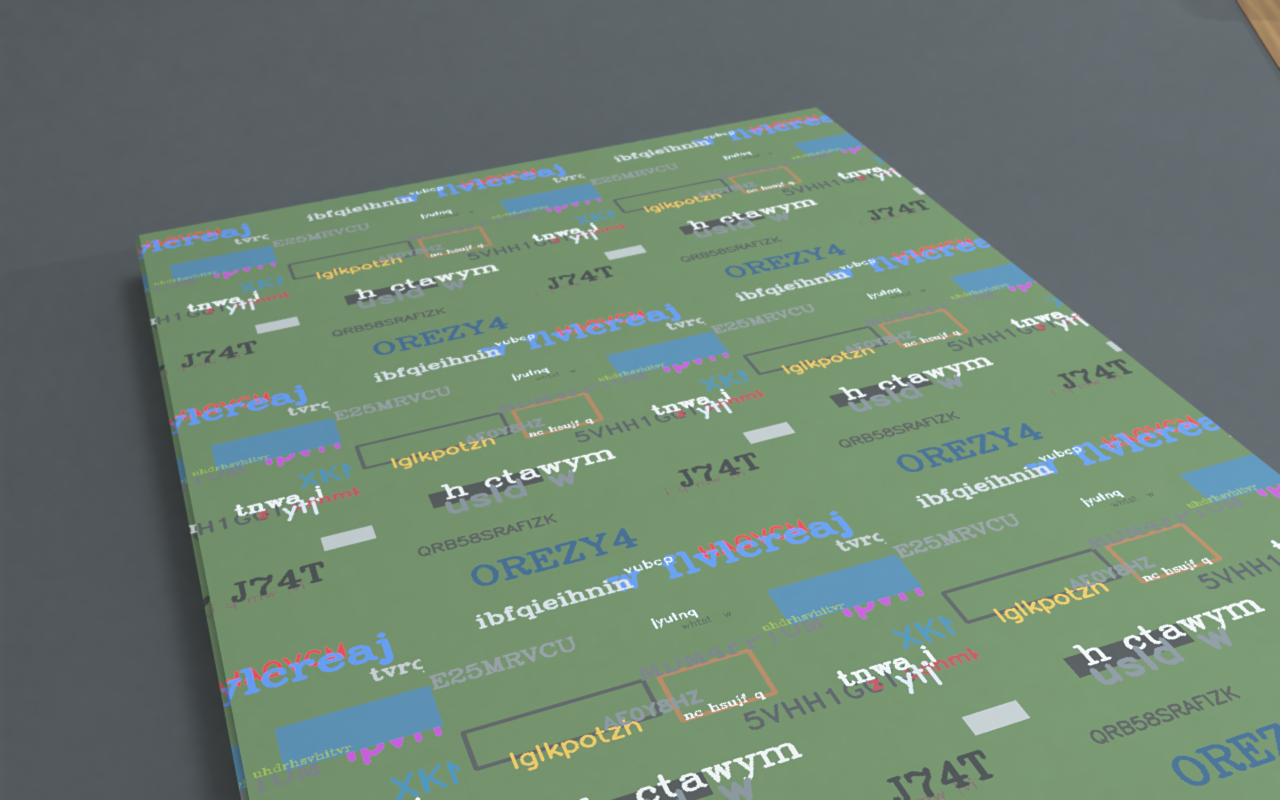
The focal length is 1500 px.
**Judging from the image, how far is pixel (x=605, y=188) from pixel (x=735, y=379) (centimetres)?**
8.1 cm

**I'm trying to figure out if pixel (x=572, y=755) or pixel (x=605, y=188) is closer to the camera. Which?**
pixel (x=572, y=755)

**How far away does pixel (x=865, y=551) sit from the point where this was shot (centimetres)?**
21.6 cm

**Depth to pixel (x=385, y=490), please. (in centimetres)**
23.4 cm

